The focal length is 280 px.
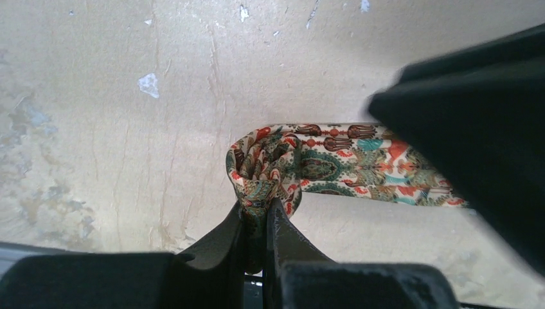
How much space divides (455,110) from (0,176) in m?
0.365

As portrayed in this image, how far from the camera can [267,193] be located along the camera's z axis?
0.122 m

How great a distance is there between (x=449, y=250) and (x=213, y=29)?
0.242 meters

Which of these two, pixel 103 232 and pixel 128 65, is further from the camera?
pixel 103 232

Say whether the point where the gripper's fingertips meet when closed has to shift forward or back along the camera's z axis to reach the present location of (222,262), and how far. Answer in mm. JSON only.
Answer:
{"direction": "back", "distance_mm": 80}

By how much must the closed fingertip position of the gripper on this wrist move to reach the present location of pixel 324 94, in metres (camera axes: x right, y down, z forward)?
(0.039, -0.066, 0.034)

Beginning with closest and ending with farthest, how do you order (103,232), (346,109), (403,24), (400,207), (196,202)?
1. (403,24)
2. (346,109)
3. (400,207)
4. (196,202)
5. (103,232)

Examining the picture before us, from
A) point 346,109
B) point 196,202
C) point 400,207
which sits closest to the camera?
point 346,109

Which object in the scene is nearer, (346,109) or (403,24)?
(403,24)

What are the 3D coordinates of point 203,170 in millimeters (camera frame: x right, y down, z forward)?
(-59, 10, 222)

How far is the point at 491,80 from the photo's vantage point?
0.250 feet

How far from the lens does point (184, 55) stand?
184mm

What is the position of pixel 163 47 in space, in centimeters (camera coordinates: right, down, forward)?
(-7.6, -7.4, 18.4)

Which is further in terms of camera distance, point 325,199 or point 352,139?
point 325,199

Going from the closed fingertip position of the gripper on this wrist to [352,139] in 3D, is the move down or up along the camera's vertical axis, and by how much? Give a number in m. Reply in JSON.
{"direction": "up", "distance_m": 0.037}

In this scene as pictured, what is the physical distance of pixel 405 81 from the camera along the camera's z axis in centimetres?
12.1

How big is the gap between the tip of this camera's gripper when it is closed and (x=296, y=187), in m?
0.023

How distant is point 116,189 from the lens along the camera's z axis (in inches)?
9.66

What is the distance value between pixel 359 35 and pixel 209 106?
109mm

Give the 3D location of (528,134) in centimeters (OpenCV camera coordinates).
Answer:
(7.0, -0.6, 7.6)

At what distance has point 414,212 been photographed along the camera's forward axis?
21.0cm

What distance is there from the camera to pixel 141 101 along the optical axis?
0.204m

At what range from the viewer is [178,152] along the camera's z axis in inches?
8.58

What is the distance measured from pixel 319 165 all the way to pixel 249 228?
3.43 inches

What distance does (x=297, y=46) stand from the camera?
17.1cm

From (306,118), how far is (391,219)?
0.349ft

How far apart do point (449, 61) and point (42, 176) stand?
324mm
